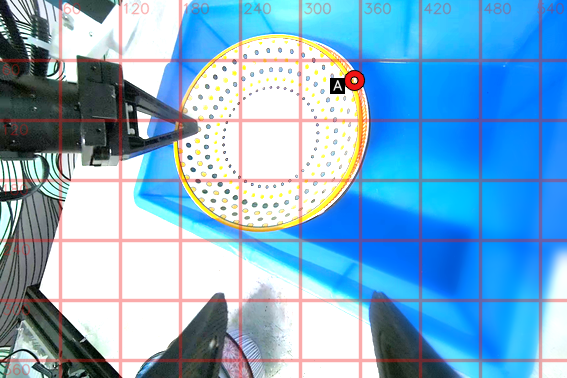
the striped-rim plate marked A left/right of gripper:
right
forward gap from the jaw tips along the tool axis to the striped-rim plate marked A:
17.3 centimetres
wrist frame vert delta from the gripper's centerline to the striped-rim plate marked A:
up 6.6 centimetres
